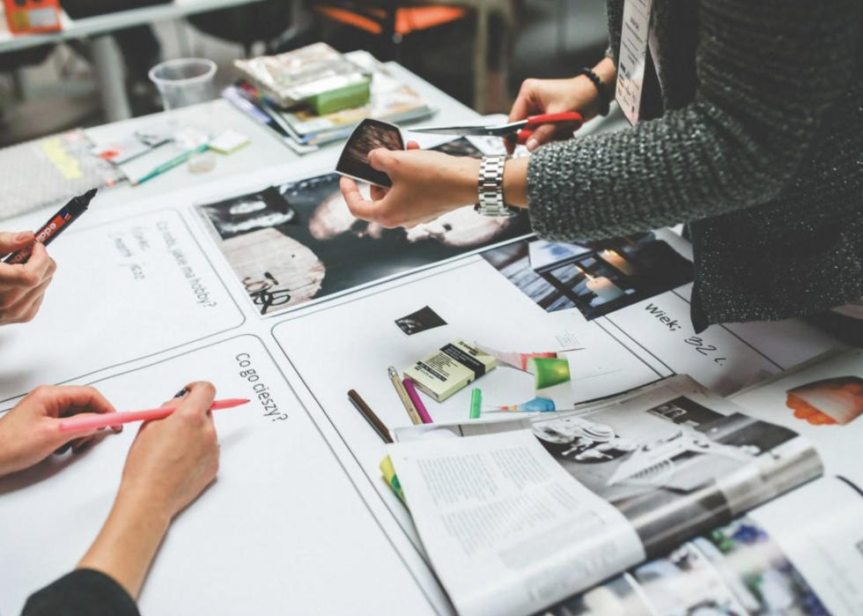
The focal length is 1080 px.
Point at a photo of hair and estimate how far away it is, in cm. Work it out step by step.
Location: (365, 145)
Opposite edges: (350, 176), (387, 123)
Span in pixels = √((387 - 350)² + (176 - 123)²) = 65 px
True span ≈ 5.9 cm
Distance = focal length × true span / span in pixels = 1080 × 5.9 / 65 = 98.0 cm
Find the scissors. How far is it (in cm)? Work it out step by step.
Location: (511, 127)
Opposite edges: (412, 130), (583, 120)
Span in pixels = √((583 - 412)² + (130 - 120)²) = 171 px
True span ≈ 17.1 cm
Distance = focal length × true span / span in pixels = 1080 × 17.1 / 171 = 108.0 cm
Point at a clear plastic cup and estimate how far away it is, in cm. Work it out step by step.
Location: (187, 93)
Opposite edges: (180, 58), (196, 146)
Span in pixels = √((196 - 180)² + (146 - 58)²) = 89 px
True span ≈ 11.2 cm
Distance = focal length × true span / span in pixels = 1080 × 11.2 / 89 = 135.9 cm
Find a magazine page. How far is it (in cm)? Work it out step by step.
Location: (661, 456)
Opposite edges: (401, 428), (816, 474)
Span in pixels = √((816 - 401)² + (474 - 428)²) = 418 px
True span ≈ 31.7 cm
Distance = focal length × true span / span in pixels = 1080 × 31.7 / 418 = 81.9 cm
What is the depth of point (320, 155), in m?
1.271
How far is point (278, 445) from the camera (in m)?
0.877
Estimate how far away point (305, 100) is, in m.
1.339
